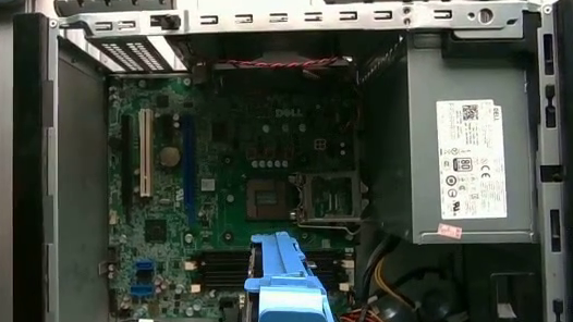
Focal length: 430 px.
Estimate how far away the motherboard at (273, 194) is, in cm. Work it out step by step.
Actual span ~ 24.4 cm
Opposite edges: (110, 194), (362, 194)
Apparent span = 362 - 110 = 252 px
Distance from the camera = focal length * actual span / apparent span = 430 * 24.4 / 252 = 41.6 cm
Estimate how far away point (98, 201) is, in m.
0.411
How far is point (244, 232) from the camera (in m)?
0.422
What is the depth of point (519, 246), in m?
0.290
